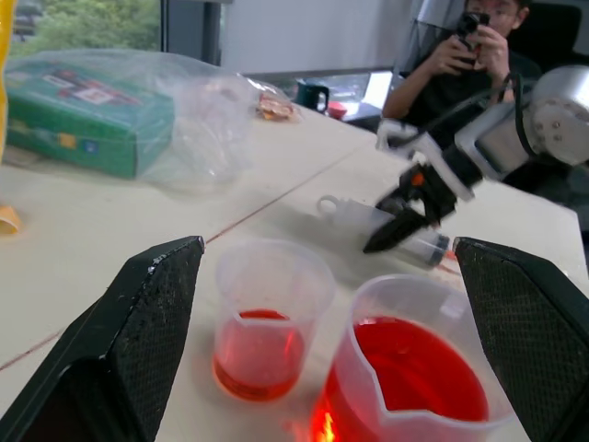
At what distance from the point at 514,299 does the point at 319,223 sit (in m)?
0.355

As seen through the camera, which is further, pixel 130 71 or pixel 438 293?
pixel 130 71

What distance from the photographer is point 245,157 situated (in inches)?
21.07

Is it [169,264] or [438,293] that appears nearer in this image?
[169,264]

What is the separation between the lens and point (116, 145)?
0.402m

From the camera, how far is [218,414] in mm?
226

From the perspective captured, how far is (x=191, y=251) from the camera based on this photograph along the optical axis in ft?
0.302

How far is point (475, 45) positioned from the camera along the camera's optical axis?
3.145 ft

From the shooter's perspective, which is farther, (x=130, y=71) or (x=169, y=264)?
(x=130, y=71)

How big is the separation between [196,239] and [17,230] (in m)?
0.318

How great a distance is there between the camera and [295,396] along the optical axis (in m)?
0.246

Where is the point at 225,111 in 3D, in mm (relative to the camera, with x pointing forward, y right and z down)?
(504, -92, -152)

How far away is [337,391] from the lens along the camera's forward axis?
18.2 centimetres

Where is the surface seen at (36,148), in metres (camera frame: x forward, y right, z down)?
(0.407, -0.287, -0.082)

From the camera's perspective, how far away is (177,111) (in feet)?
1.595

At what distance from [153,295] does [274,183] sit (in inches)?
16.63

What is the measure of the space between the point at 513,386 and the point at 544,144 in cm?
29.2

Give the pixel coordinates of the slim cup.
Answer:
[266, 319]
